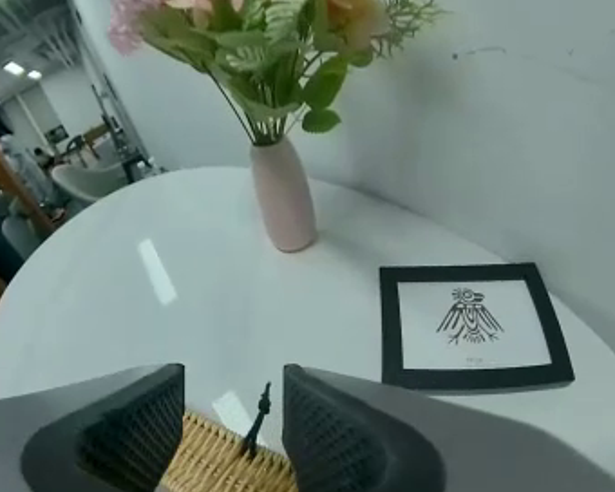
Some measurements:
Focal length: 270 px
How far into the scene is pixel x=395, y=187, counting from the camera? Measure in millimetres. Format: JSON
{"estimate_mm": 339}
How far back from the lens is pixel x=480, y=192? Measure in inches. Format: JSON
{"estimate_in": 10.1}
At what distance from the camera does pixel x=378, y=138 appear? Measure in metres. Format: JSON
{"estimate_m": 0.312}
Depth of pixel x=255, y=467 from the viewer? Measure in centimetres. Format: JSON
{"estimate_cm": 15.8}
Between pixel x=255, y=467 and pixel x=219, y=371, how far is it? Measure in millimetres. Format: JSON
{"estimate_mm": 92}
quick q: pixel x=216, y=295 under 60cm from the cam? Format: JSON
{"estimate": true}
